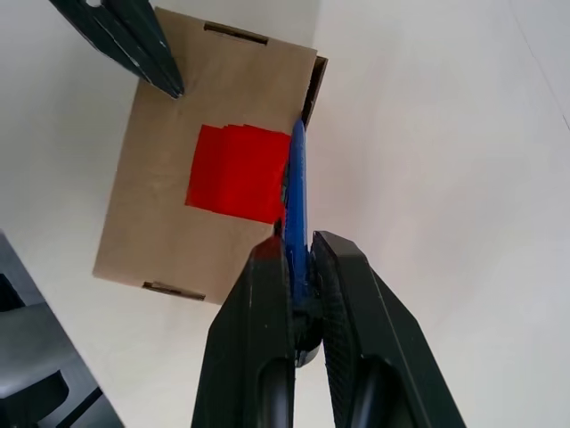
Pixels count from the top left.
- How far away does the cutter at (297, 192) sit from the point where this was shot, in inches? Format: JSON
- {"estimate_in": 4.3}
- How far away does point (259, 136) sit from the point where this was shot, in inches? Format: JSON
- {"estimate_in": 7.1}
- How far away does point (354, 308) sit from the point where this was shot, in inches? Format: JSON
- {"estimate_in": 2.5}
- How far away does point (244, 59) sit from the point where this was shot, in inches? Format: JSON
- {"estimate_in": 7.0}
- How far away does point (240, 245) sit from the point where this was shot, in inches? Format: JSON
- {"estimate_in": 7.3}
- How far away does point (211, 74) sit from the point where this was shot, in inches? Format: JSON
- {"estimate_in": 7.0}
